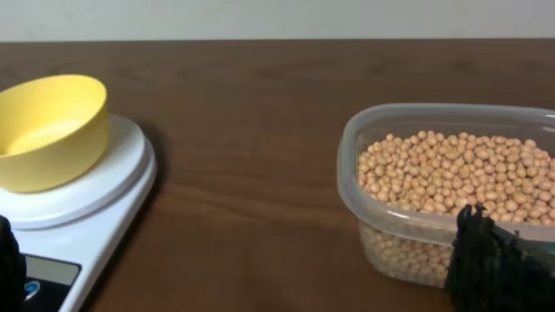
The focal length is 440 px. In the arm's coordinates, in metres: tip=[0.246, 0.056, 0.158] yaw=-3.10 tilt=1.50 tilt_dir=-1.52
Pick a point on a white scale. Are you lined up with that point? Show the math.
White scale: at (70, 220)
Going straight down, the gripper lands: below the image
Error right in the image ≈ -0.131 m
Error up in the image ≈ 0.164 m
Image right, in the arm's axes = (cos(yaw), sin(yaw)) = (cos(-3.10), sin(-3.10)) = (-0.999, -0.042)
Image up, in the arm's axes = (-sin(yaw), cos(yaw)) = (0.042, -0.999)
Move = error right × image right + error up × image up = -0.131 × (-0.999, -0.042) + 0.164 × (0.042, -0.999) = (0.138, -0.158) m
New position = tip + move = (0.246, 0.056) + (0.138, -0.158) = (0.384, -0.102) m
Distance to move = √(0.138² + (-0.158)²) = 0.210 m
Lined up (within 0.02 m)? 0.210 ≥ 0.02, so no
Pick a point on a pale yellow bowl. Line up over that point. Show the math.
Pale yellow bowl: at (32, 135)
Going straight down, the gripper lands: below the image
Error right in the image ≈ -0.190 m
Error up in the image ≈ 0.255 m
Image right, in the arm's axes = (cos(yaw), sin(yaw)) = (cos(-3.10), sin(-3.10)) = (-0.999, -0.042)
Image up, in the arm's axes = (-sin(yaw), cos(yaw)) = (0.042, -0.999)
Move = error right × image right + error up × image up = -0.190 × (-0.999, -0.042) + 0.255 × (0.042, -0.999) = (0.201, -0.247) m
New position = tip + move = (0.246, 0.056) + (0.201, -0.247) = (0.447, -0.191) m
Distance to move = √(0.201² + (-0.247)²) = 0.318 m
Lined up already (within 0.02 m)? 0.318 ≥ 0.02, so no
